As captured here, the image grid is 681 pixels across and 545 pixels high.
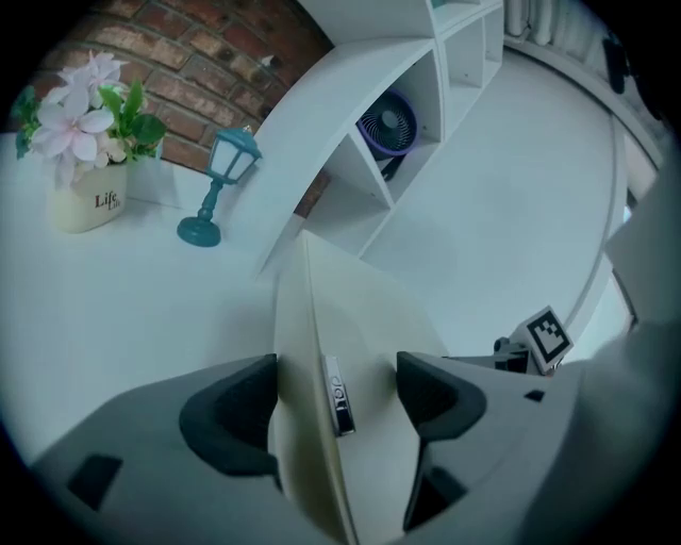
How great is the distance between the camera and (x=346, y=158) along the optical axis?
25.2cm

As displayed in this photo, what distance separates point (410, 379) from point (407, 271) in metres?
0.543

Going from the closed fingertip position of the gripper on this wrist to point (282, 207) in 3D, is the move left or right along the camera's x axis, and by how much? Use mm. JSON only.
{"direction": "left", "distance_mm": 86}

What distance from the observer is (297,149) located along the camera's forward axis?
7.40 inches

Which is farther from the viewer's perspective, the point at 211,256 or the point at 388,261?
the point at 388,261

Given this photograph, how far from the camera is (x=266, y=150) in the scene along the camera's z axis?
22.3 centimetres

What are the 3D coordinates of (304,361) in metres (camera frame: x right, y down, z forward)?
(-0.017, 0.042, 0.070)

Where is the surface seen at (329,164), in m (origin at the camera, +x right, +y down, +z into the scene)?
(-0.030, -0.278, 0.365)

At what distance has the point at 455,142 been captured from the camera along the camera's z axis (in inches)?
18.71

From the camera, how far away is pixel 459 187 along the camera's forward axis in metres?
0.485

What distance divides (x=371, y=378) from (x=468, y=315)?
0.582m

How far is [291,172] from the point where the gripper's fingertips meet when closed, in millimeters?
218

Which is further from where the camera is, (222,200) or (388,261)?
(388,261)

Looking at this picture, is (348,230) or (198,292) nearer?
(198,292)

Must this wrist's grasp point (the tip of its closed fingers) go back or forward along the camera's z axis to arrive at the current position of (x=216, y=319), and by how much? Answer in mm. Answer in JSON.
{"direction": "forward", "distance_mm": 44}

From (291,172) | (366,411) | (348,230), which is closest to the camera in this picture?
(366,411)

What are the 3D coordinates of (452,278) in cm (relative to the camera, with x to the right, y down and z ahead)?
(39.2, 2.0, 49.9)

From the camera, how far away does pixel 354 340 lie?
0.289ft

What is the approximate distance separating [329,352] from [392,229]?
60.2 cm

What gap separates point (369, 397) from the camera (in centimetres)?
6.9

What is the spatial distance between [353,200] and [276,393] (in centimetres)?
46.8

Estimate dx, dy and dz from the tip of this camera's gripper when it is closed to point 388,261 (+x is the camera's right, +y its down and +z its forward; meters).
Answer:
(0.176, -0.097, 0.492)

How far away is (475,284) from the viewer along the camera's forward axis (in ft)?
1.513

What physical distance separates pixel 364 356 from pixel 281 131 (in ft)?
1.085

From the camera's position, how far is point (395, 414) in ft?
0.230

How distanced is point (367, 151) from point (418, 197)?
45.2cm

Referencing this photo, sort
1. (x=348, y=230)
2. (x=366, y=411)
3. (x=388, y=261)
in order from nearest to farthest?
(x=366, y=411), (x=348, y=230), (x=388, y=261)
